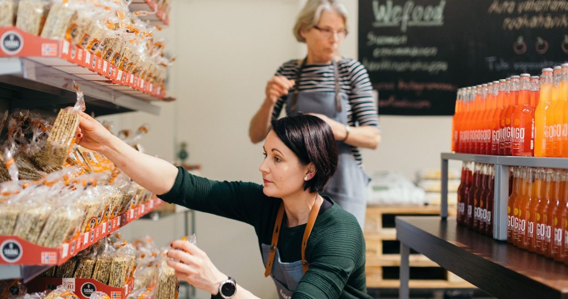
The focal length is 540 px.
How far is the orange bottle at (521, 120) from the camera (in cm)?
194.2
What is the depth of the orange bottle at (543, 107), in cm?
184.9
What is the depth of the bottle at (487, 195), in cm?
217.2
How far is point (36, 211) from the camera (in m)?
1.219
